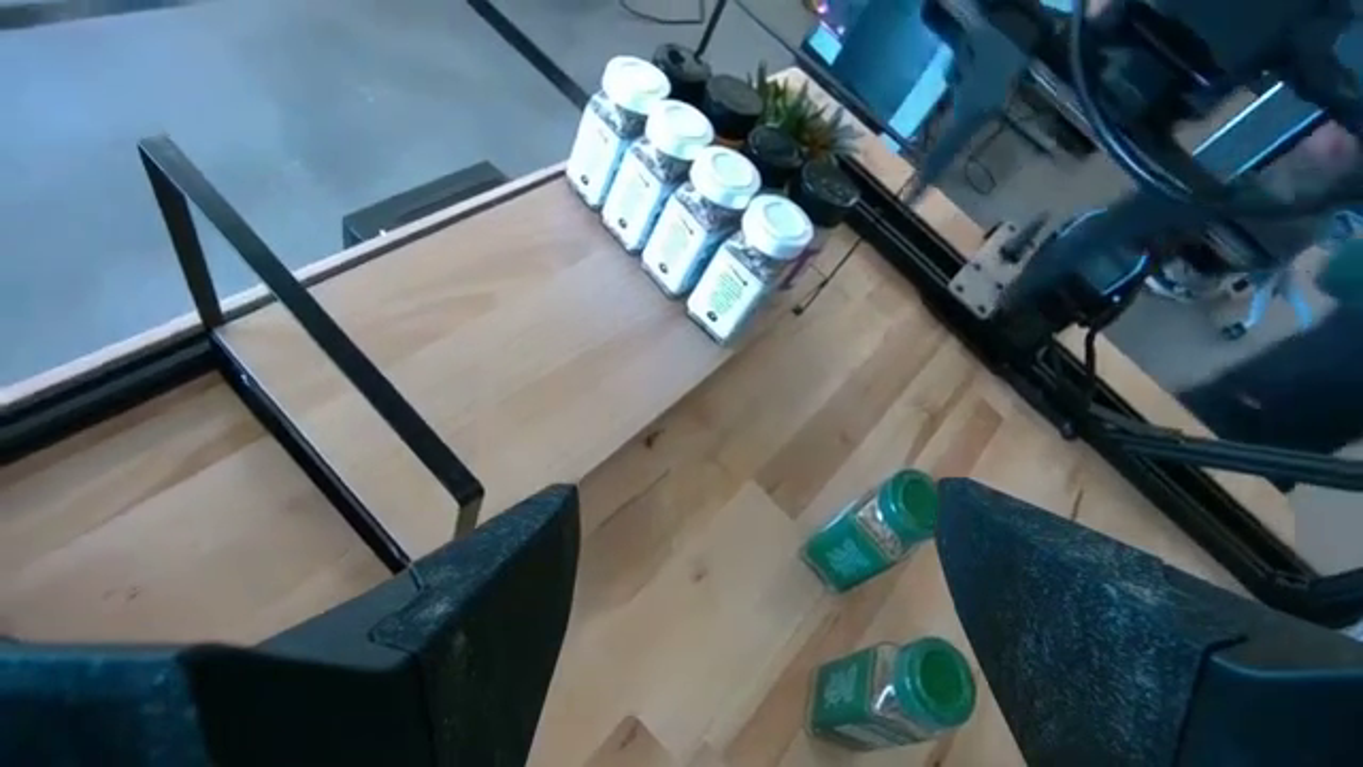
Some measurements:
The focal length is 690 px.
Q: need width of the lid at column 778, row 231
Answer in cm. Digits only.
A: 4.4
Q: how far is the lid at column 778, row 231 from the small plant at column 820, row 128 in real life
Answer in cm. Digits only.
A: 24.2
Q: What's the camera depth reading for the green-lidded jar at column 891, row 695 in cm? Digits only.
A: 36.2
